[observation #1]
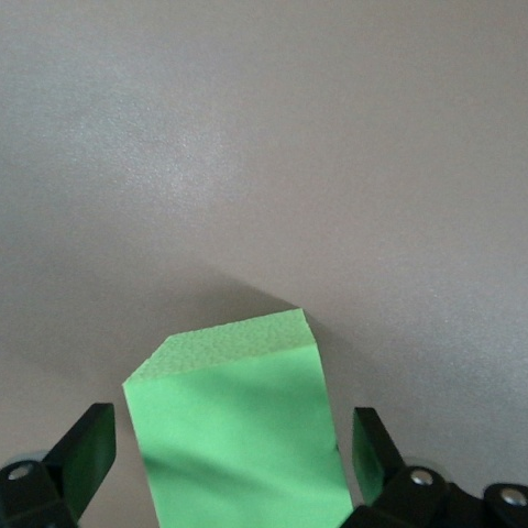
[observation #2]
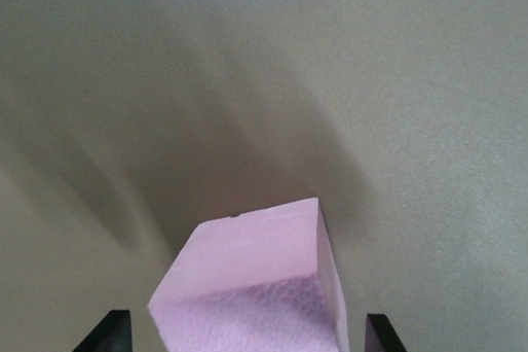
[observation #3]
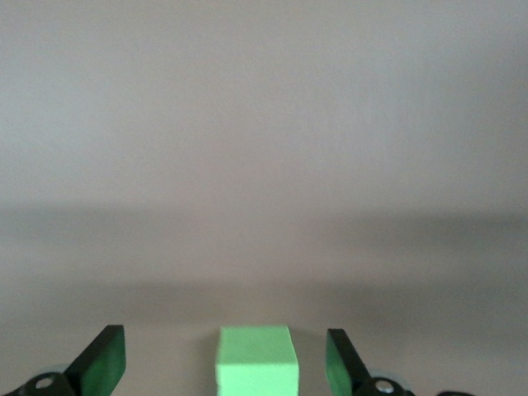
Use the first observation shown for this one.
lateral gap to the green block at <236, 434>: Right 3 mm.
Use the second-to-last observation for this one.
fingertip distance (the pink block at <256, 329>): 46 mm.
